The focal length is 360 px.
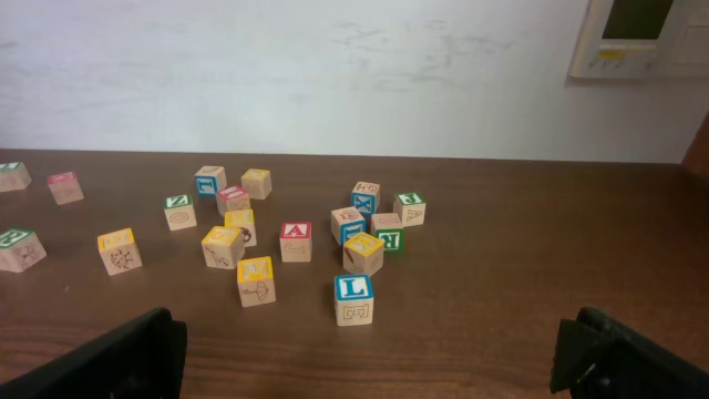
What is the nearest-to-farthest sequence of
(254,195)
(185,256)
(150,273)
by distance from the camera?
1. (150,273)
2. (185,256)
3. (254,195)

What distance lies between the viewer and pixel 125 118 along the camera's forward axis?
61.2 centimetres

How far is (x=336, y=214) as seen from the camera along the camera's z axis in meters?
0.41

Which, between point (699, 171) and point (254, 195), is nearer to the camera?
point (254, 195)

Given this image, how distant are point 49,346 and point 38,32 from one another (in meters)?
0.52

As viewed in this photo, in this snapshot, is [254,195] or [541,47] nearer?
[254,195]

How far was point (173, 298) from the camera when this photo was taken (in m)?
0.33

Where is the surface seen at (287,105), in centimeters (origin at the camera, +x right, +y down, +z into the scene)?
(-10.6, -15.4, 59.9)

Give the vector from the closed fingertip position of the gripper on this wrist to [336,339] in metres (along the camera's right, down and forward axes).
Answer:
(-0.012, 0.081, 0.199)

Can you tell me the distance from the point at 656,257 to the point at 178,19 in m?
0.70

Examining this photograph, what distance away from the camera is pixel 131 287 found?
343 mm

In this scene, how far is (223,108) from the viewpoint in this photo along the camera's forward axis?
1.973 feet

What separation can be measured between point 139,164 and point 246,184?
23.8 cm

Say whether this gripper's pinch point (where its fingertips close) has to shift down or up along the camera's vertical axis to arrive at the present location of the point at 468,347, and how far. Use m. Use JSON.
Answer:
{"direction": "down", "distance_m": 0.086}

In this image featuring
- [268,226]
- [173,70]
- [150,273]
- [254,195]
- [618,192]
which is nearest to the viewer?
[150,273]

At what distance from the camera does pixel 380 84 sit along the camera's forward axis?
580mm

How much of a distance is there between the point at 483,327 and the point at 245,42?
20.09 inches

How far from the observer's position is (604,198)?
1.676 ft

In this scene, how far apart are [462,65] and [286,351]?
0.49 m

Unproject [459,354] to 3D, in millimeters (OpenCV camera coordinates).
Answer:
(85, 123, 283)

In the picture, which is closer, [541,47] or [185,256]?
[185,256]

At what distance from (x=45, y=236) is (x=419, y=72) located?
54.6 cm

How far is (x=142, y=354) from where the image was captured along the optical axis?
76 millimetres

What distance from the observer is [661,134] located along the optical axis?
610mm

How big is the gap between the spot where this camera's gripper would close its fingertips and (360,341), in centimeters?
21.4

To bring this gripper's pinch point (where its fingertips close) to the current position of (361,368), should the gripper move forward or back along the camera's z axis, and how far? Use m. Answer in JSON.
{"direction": "forward", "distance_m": 0.176}

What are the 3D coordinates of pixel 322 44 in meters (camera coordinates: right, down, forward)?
(-0.044, -0.236, 0.553)
